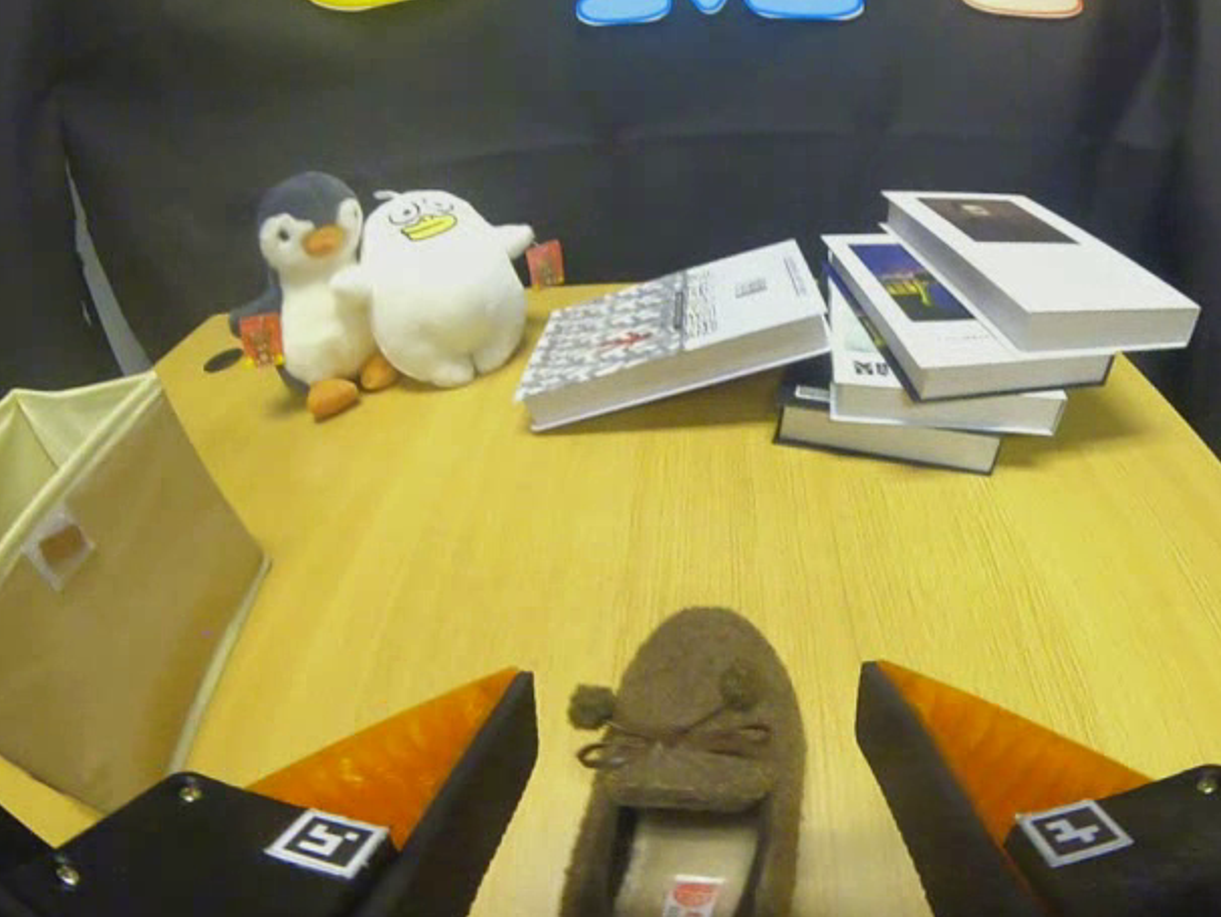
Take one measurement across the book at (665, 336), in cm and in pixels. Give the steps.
Real size ≈ 23.8 cm
Edges: (522, 378), (821, 292)
Apparent size = sqrt((821 - 522)^2 + (378 - 292)^2) = 311 px
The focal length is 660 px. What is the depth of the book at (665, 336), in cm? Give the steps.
Depth = focal length * real size / apparent size = 660 * 23.8 / 311 = 50.5 cm
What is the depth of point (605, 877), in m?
0.192
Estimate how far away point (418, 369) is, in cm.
54.3
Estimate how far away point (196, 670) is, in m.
0.285
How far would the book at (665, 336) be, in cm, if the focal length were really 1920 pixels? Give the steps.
Depth = focal length * real size / apparent size = 1920 * 23.8 / 311 = 146.9 cm
